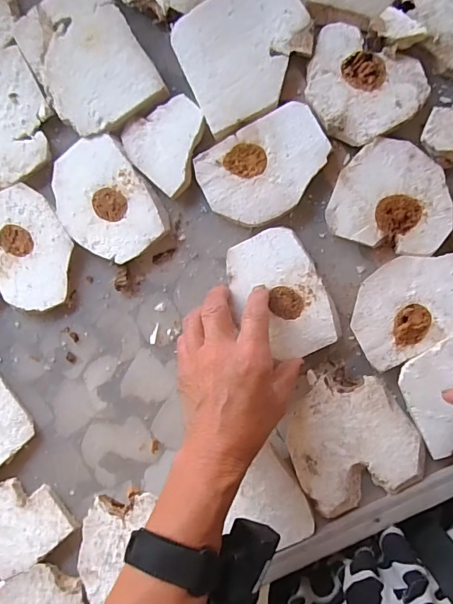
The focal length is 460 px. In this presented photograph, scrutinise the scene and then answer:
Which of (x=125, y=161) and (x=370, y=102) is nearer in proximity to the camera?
(x=370, y=102)

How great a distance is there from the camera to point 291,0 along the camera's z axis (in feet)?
1.227

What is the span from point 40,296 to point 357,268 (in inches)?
11.07

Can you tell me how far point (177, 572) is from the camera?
0.885 ft

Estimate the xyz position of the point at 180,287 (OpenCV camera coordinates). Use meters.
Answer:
(-0.041, -0.012, 0.415)

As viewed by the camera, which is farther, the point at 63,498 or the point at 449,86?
the point at 63,498

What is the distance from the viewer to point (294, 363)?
37.5cm

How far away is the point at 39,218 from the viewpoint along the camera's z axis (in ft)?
1.378

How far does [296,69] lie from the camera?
38.5 centimetres

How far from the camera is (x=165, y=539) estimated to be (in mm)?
280

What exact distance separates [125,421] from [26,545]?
0.473ft

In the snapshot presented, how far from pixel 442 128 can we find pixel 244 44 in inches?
6.56

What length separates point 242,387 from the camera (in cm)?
32.1

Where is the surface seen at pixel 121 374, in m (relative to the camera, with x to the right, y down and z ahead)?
(-0.106, 0.075, 0.461)

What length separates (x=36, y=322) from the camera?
442 mm

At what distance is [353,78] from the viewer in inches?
14.60

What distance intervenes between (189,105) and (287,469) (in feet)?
1.044

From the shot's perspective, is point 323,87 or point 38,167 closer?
point 323,87

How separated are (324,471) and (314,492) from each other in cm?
2.0

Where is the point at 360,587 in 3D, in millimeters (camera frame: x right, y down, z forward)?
(105, 225, 337)

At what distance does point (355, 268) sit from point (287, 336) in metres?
0.081
